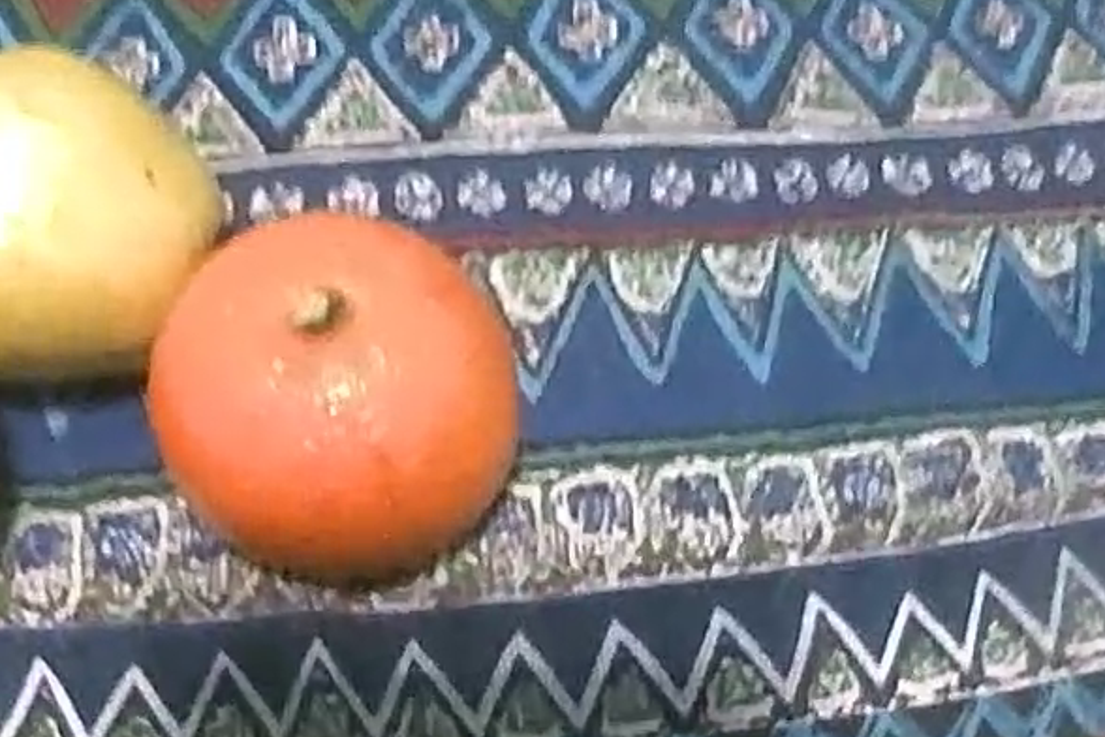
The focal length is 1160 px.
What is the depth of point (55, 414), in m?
0.228
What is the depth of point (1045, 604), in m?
0.197
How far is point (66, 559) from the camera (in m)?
0.216
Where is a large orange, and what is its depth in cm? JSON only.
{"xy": [329, 373], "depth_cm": 17.4}
